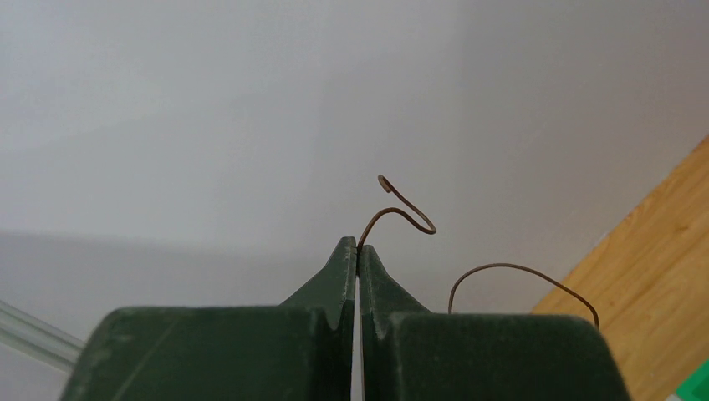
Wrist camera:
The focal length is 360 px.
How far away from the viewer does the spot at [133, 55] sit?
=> It's 45.2 centimetres away.
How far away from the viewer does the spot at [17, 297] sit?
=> It's 51.6 centimetres away.
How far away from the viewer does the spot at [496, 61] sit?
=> It's 50.9 centimetres away.
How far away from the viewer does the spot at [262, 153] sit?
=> It's 50.4 centimetres away.
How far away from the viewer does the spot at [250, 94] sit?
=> It's 48.1 centimetres away.
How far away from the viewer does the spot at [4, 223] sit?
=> It's 48.8 centimetres away.
